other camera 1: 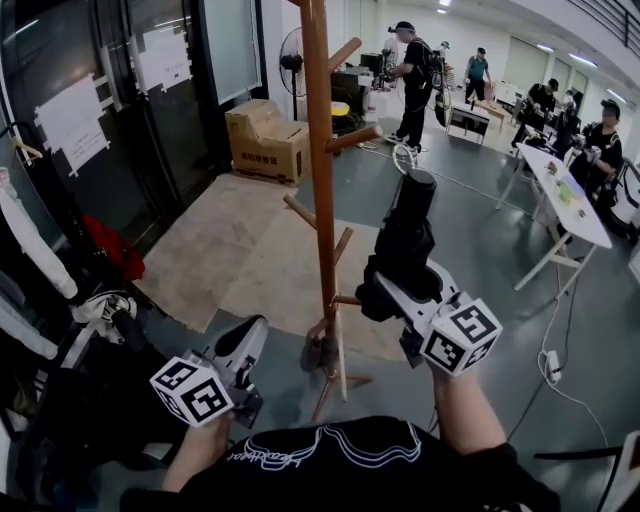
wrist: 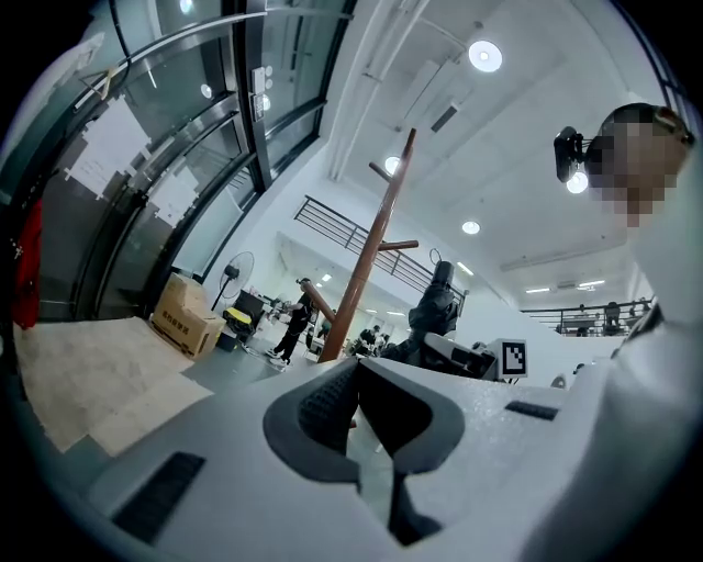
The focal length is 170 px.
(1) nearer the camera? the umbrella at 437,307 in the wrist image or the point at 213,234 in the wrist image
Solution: The umbrella at 437,307 in the wrist image.
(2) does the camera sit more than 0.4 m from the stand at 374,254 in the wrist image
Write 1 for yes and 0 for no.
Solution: 0
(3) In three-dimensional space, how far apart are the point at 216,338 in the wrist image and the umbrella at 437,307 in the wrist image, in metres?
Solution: 2.35 m.
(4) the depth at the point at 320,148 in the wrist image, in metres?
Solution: 2.96 m.
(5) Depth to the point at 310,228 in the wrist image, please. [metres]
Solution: 3.86 m.
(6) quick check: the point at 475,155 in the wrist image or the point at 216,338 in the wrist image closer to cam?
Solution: The point at 216,338 in the wrist image.
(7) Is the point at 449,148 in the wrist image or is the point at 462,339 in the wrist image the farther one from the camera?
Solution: The point at 462,339 in the wrist image.
